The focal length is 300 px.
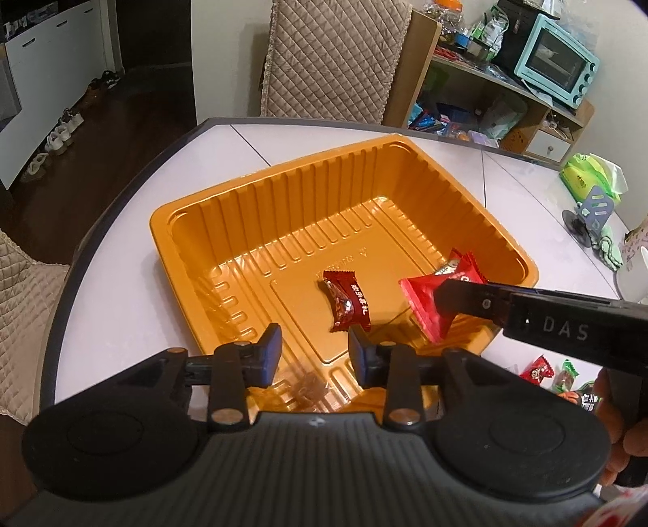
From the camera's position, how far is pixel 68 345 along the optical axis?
0.191 meters

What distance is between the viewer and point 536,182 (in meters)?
0.464

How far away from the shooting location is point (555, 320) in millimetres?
89

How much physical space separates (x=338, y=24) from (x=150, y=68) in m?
2.312

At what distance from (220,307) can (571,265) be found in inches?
19.40

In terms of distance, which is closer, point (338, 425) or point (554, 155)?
point (338, 425)

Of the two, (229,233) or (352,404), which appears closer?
(352,404)

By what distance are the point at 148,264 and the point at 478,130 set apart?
135.0cm

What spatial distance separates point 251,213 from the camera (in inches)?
9.87

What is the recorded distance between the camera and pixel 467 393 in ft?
0.210

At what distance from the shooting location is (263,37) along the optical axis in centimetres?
92.4

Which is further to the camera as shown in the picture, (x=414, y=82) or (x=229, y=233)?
(x=414, y=82)

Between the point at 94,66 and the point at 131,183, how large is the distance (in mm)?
2590

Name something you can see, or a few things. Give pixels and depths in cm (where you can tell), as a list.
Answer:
- dark red candy packet [344,300]: 24.1 cm
- orange ribbed plastic tray [251,211]: 24.9 cm
- quilted chair [332,57]: 81.7 cm
- small stand [591,211]
- cluttered shelf [506,93]: 97.1 cm
- green packet [587,174]

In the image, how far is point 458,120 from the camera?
107.4cm

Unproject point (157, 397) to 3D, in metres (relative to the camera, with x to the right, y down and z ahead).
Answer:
(-0.039, 0.035, 0.061)

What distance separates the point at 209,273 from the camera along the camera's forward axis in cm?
25.2

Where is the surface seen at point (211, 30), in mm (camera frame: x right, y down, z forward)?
(-401, -861, 864)
